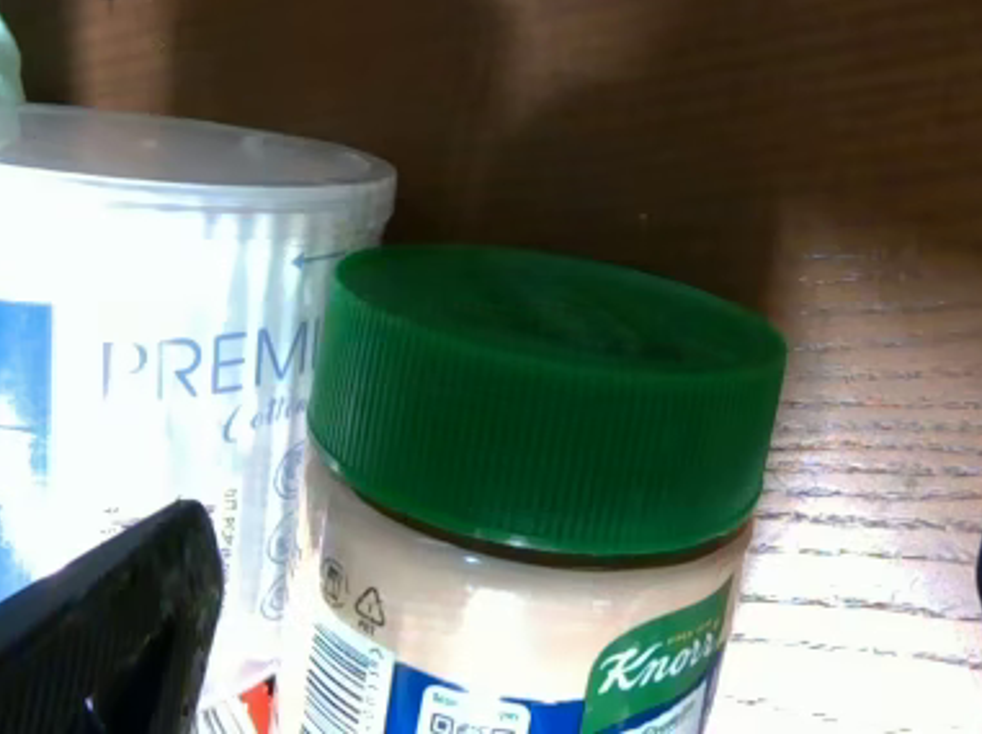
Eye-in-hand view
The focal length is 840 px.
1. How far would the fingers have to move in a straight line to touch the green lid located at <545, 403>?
My estimate: 2.1 centimeters.
